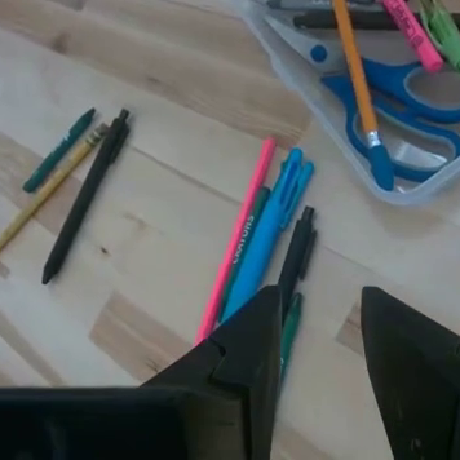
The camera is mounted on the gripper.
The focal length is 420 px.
(1) Which side of the gripper, left or right, faces away from the green pen near [45, 167] in the camera image?
Solution: right
(2) If x were measured rightward from the left edge, which of the green pen near [45, 167] and the image centre would have the higher x, the centre or the object?
Solution: the centre
(3) If the image gets a direction arrow showing which way the gripper must move to reach the black pen near [118, 131], does it point left or right?
Solution: left
(4) Working right-to-left across the frame, which of the blue marker near [296, 175] and the black pen near [118, 131] gets handled last, the blue marker near [296, 175] or the black pen near [118, 131]?
Solution: the black pen
